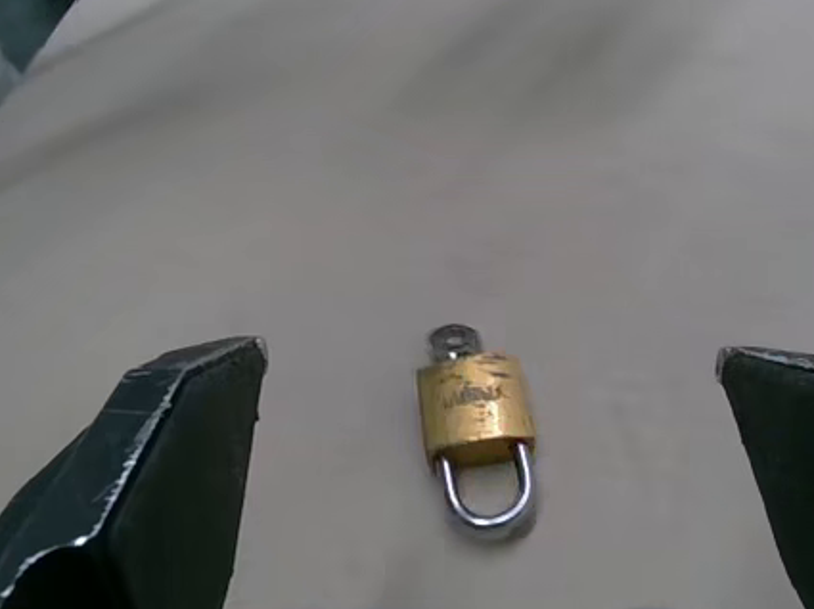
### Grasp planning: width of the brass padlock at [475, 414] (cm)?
Approx. 2 cm

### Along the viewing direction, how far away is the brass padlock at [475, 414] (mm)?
Approx. 160 mm

